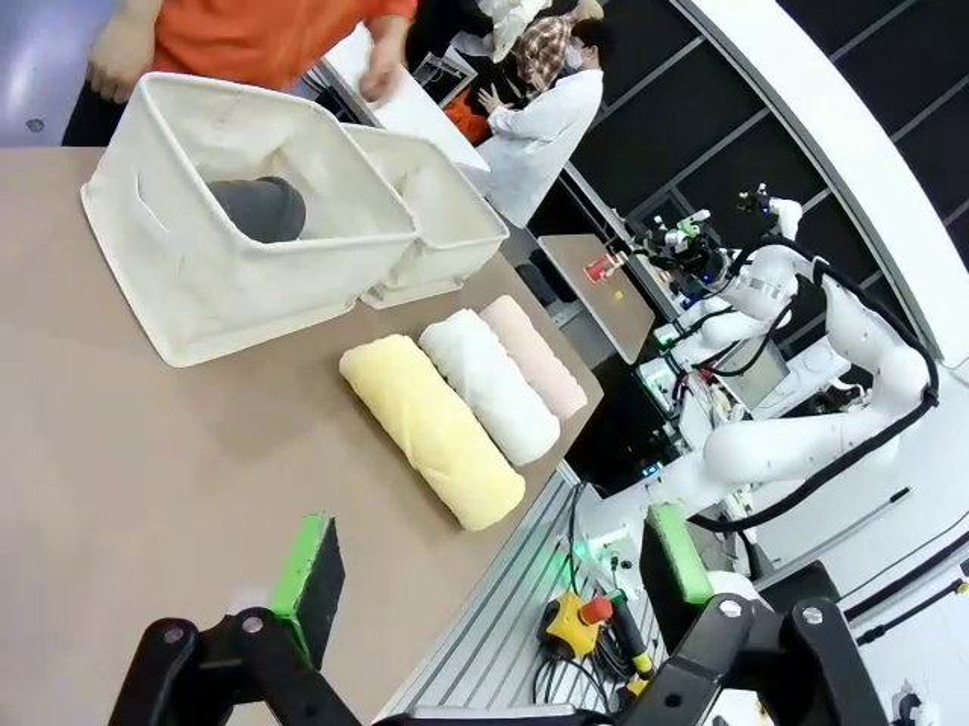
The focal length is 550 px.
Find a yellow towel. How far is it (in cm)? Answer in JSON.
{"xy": [395, 378], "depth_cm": 52.6}
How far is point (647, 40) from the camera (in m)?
3.763
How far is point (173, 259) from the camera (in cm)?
36.6
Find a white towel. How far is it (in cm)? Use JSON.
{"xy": [462, 347], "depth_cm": 66.5}
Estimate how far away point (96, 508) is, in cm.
28.6
